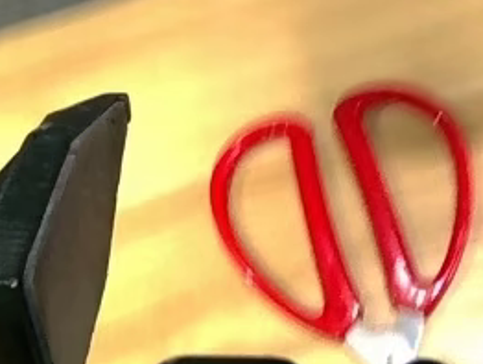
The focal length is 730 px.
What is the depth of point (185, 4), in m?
0.32
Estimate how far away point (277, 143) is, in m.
0.28
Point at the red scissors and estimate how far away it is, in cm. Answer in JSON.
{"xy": [386, 350], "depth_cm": 22.9}
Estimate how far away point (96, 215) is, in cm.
11.1
